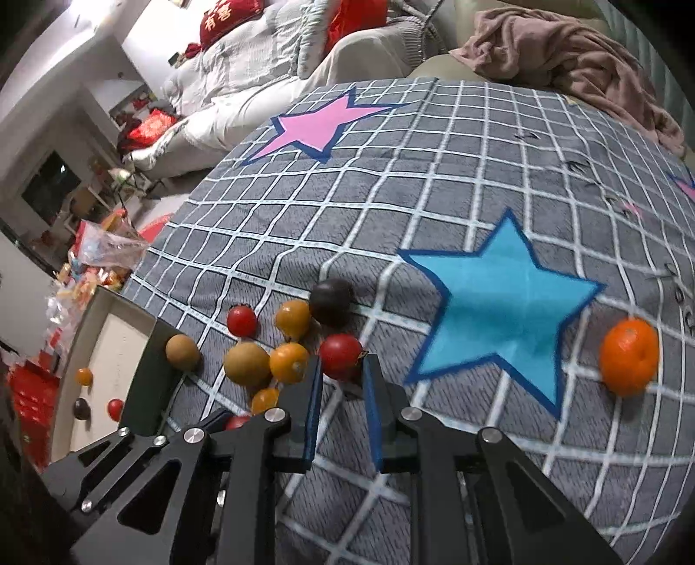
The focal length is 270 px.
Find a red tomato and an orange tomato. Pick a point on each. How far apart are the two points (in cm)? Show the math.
Red tomato: at (341, 350), depth ≈ 12.6 cm
Orange tomato: at (264, 401), depth ≈ 12.6 cm
Gap across the image ≈ 4.9 cm
Depth gap = 12.6 - 12.6 = 0.0 cm
Distance = √(gap across the image² + depth gap²) = √(4.9² + 0.0²) = 4.9 cm
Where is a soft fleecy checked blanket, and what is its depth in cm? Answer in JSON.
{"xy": [428, 173], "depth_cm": 19.2}
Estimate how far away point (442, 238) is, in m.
0.159
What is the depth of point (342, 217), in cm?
19.6
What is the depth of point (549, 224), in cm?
13.5
